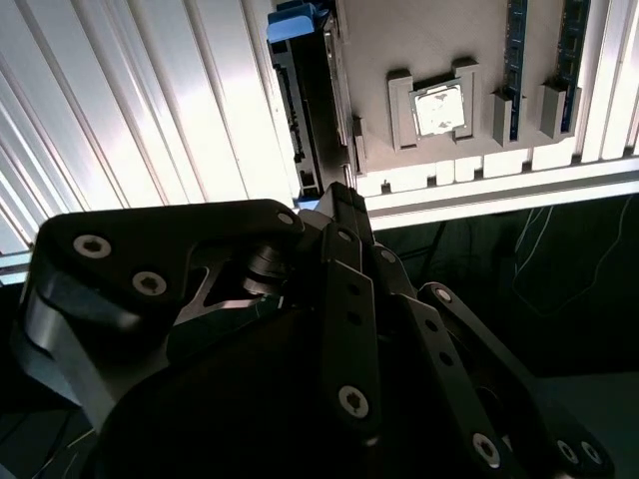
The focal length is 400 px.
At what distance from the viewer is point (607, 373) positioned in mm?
1754

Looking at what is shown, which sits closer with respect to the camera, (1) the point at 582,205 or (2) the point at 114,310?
(2) the point at 114,310

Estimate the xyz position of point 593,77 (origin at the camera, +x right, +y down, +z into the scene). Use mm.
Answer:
(206, -120, 292)

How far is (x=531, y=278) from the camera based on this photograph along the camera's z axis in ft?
4.772

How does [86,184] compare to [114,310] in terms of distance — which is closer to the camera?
[114,310]

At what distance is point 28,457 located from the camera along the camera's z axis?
1.707 metres

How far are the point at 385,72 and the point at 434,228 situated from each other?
42.60 inches

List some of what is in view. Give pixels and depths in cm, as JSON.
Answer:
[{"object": "tray", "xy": [399, 41], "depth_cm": 27.8}, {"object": "processor chip", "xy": [436, 106], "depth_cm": 29.0}]

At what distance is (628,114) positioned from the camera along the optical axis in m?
0.306

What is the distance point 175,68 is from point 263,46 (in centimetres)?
7.0

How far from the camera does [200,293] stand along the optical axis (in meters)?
0.097

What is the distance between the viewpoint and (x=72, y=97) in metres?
0.314

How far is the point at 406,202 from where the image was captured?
0.358 m

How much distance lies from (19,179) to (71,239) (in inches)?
14.55

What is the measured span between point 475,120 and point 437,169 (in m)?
0.054

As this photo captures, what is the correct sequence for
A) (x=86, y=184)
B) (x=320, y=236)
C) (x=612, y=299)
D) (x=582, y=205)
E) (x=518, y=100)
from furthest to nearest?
(x=612, y=299) > (x=582, y=205) > (x=86, y=184) > (x=518, y=100) > (x=320, y=236)

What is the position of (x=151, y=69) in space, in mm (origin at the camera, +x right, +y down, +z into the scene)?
(-128, -129, 301)

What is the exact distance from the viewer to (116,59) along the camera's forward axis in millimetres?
298
